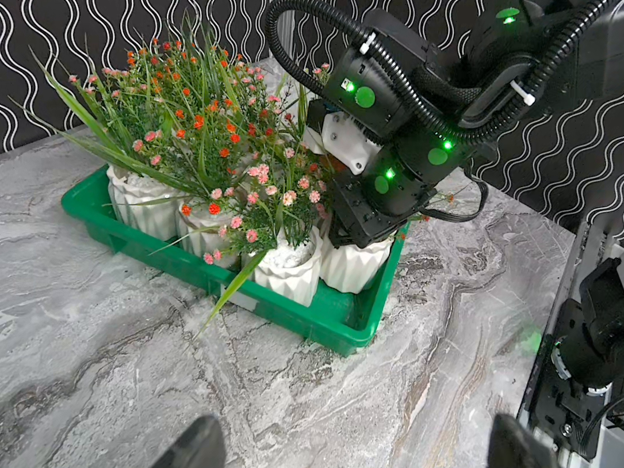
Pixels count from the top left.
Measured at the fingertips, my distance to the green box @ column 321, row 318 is 12.0in.
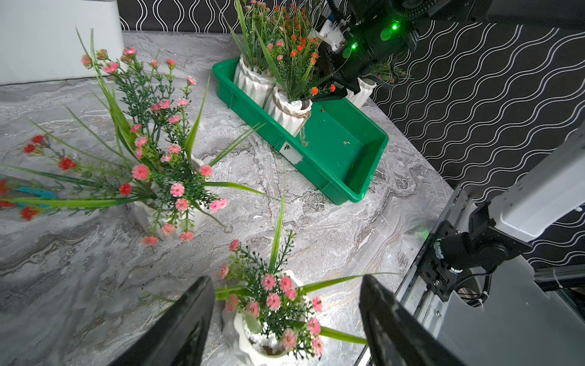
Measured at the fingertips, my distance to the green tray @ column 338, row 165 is 16.3in.
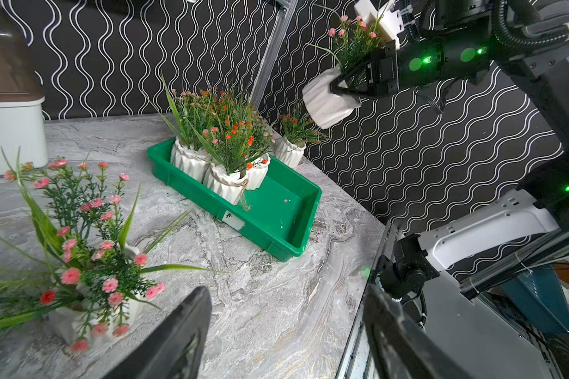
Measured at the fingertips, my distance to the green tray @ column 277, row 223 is 17.3in.
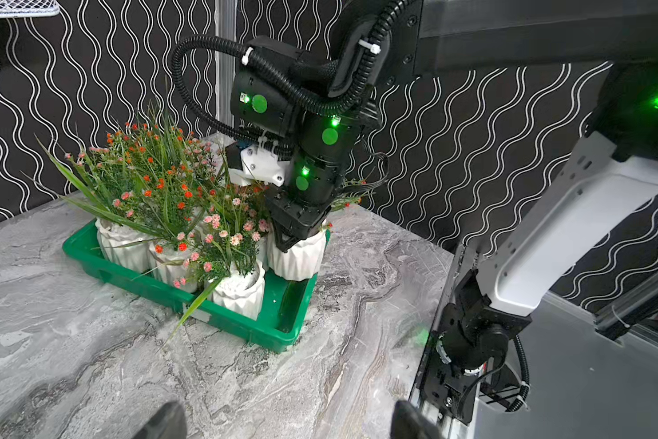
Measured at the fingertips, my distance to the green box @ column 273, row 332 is 12.2in.
